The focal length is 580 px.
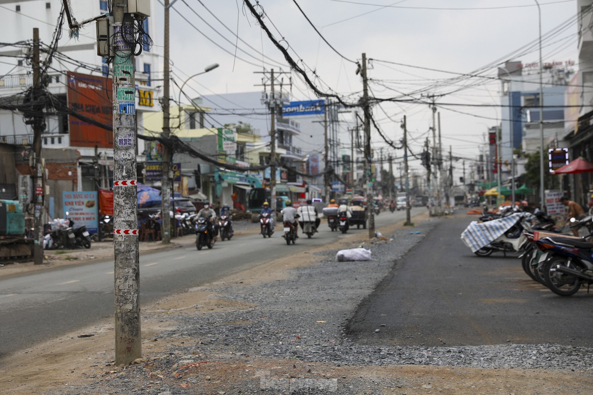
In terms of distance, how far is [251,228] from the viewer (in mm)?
39469

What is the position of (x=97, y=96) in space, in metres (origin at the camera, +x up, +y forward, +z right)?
(6.43, 36.66, -12.62)

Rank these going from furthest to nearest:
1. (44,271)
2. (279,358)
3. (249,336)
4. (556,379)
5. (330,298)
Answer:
(44,271), (330,298), (249,336), (279,358), (556,379)

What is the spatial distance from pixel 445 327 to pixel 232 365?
3.16 m

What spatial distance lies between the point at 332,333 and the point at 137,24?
4.29 m

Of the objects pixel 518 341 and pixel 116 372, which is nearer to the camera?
pixel 116 372

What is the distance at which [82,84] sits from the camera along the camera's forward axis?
36.3 m

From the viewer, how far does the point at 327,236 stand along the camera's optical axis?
29766mm

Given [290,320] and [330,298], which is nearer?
[290,320]

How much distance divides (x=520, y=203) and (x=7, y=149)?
2766cm

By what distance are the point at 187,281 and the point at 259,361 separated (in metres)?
7.80

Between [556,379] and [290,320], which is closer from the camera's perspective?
[556,379]

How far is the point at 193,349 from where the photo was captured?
627 centimetres

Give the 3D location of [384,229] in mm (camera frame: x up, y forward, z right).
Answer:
(-2013, 36594, 5561)

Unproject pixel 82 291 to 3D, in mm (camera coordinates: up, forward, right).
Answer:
(-1912, 11773, -4354)

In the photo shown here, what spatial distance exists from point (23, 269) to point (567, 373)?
15620mm

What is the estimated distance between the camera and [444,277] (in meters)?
12.3

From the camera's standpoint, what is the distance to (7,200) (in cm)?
1867

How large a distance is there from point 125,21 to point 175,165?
72.6ft

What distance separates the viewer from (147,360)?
577 centimetres

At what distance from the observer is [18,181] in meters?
24.7

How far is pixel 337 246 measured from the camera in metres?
22.6

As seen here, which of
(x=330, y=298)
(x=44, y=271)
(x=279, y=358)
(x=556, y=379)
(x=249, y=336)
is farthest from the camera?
(x=44, y=271)
